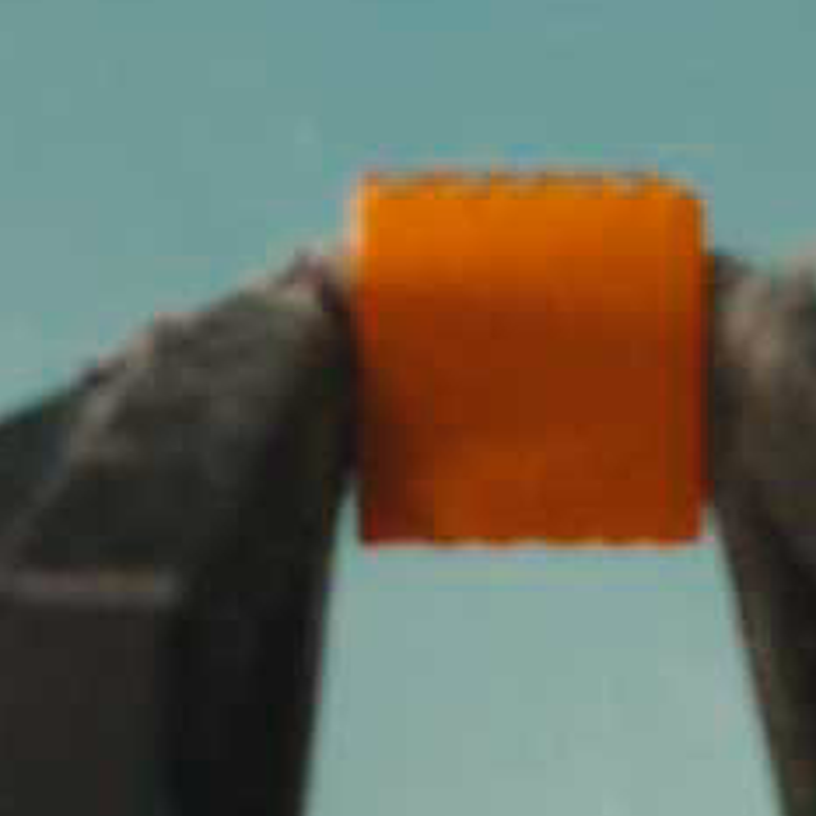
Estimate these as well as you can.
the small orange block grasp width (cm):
2
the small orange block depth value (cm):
14
